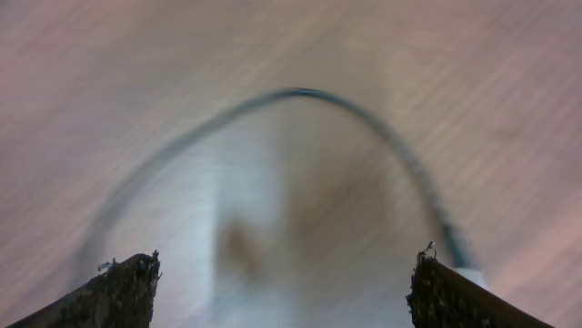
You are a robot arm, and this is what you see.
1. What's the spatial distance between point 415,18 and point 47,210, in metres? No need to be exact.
0.28 metres.
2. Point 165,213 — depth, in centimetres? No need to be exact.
19 centimetres.
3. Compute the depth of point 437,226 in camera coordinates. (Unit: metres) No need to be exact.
0.19 metres.
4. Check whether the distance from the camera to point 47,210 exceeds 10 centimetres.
Yep.
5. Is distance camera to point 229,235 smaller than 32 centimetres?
Yep.
